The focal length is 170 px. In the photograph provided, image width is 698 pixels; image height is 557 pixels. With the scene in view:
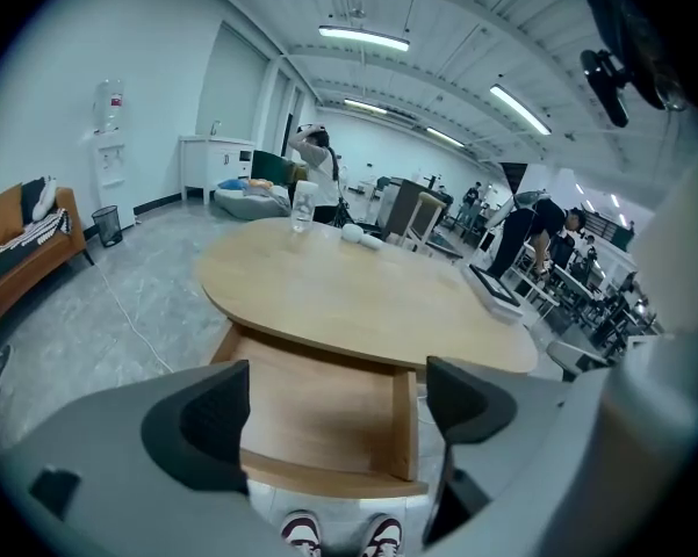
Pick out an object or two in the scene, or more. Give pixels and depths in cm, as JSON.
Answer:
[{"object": "drawer", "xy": [308, 380], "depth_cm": 28.9}]

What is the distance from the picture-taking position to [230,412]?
0.082 meters

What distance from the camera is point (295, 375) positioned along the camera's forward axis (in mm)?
288

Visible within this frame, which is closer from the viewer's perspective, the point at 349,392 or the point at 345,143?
the point at 349,392

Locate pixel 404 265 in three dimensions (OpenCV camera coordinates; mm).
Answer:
(180, -43, 554)

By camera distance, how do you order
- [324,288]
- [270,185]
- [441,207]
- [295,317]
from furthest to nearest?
[270,185] > [441,207] > [324,288] > [295,317]

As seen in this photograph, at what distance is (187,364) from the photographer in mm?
462

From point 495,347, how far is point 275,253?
575 millimetres

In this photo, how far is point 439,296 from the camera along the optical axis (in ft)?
1.493

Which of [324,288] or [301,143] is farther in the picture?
[301,143]

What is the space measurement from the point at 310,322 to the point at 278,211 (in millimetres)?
1804

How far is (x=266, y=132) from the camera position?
9.796 feet

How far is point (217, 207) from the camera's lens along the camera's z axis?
5.408ft

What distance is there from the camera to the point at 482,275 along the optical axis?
0.575 metres

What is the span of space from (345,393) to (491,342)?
14.37 inches

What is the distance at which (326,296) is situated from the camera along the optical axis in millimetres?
324

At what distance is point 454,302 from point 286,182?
13.563 feet

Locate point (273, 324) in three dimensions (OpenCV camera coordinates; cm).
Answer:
(-10.9, 6.7, 23.7)
